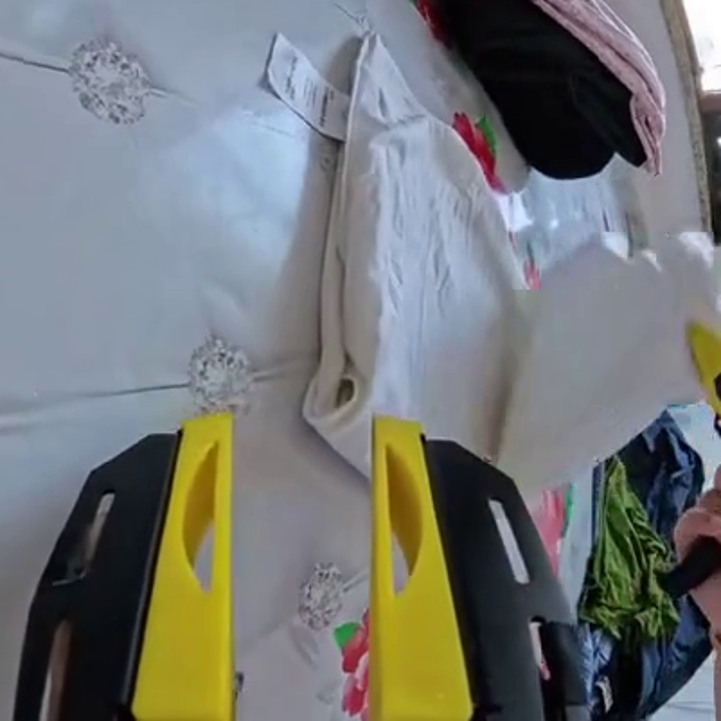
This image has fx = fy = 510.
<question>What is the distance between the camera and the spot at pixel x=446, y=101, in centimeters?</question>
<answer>approx. 43.7 centimetres</answer>
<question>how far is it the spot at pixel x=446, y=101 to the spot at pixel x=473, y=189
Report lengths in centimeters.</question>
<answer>approx. 13.4 centimetres</answer>
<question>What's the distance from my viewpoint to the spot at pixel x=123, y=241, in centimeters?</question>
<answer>approx. 16.4 centimetres</answer>
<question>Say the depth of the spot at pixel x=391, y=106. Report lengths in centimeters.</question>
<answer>approx. 33.3 centimetres</answer>
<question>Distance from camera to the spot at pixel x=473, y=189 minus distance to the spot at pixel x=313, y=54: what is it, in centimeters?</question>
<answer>approx. 9.4 centimetres</answer>
